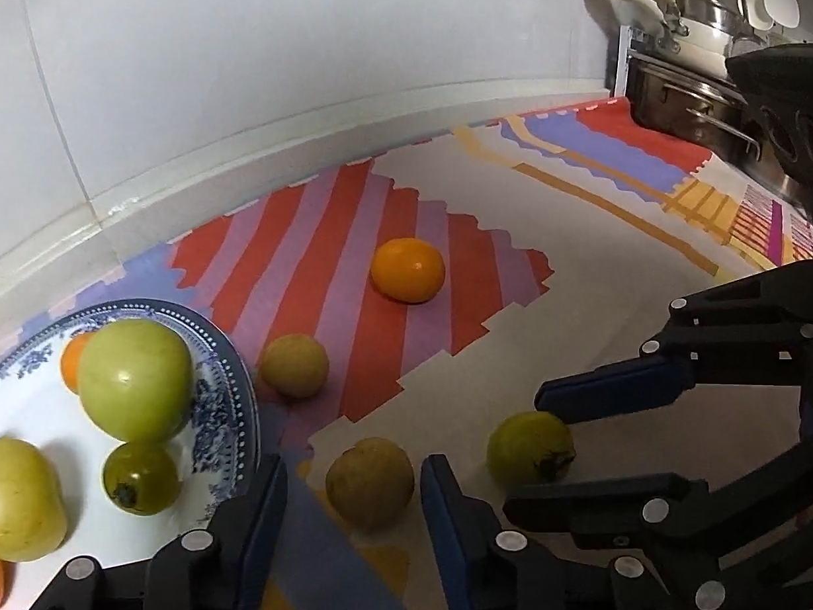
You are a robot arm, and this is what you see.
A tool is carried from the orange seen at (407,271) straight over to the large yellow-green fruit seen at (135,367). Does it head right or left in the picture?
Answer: left
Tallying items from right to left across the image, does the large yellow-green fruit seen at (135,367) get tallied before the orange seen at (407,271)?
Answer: no
